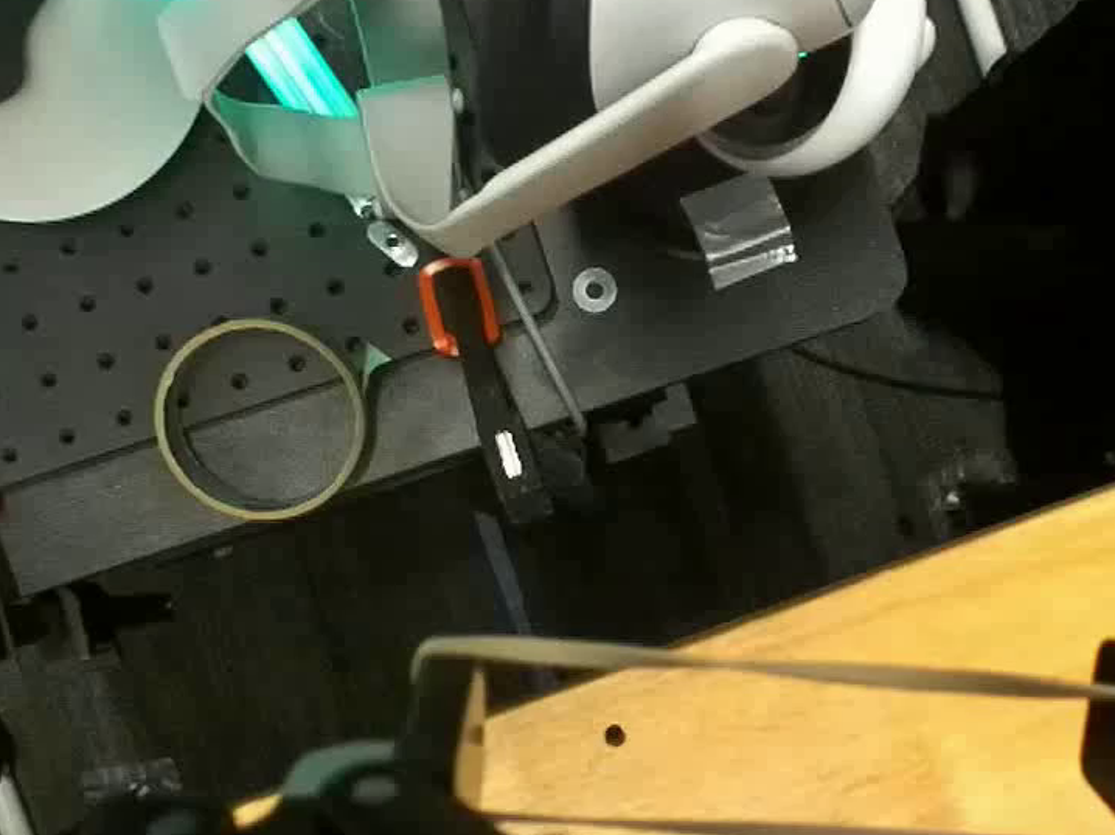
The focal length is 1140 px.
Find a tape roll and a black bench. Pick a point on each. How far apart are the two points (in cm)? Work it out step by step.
Tape roll: at (257, 508), depth ≈ 50.9 cm
Black bench: at (86, 318), depth ≈ 50.5 cm
Gap in the image plane ≈ 11.2 cm
Depth gap = 50.9 − 50.5 = 0.4 cm
Straight-line distance = √(gap in the image plane² + depth gap²) = √(11.2² + 0.4²) = 11.2 cm
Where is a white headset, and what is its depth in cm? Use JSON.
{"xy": [663, 129], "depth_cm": 33.7}
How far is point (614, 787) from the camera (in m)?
0.502
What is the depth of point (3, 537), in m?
0.511
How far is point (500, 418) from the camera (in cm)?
49.5
